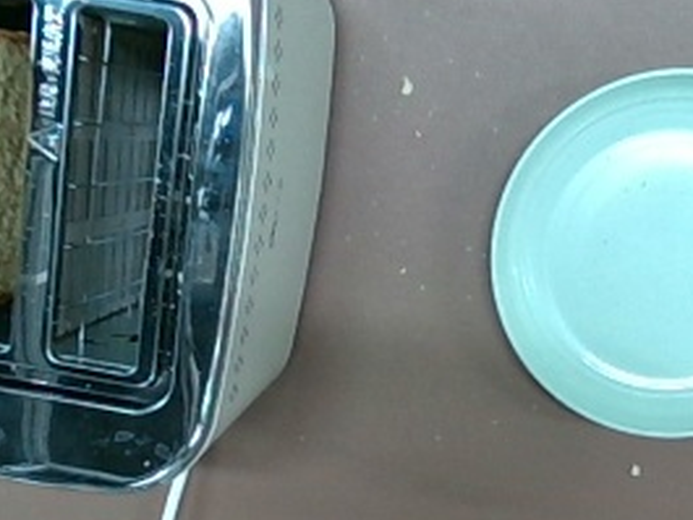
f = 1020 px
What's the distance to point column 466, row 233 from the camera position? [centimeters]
Maybe 56.9 cm.
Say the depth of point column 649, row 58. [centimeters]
54.3 cm, roughly.
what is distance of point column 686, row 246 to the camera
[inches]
21.4 in, roughly.
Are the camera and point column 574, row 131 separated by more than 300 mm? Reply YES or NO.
YES
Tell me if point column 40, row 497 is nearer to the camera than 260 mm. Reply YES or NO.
NO
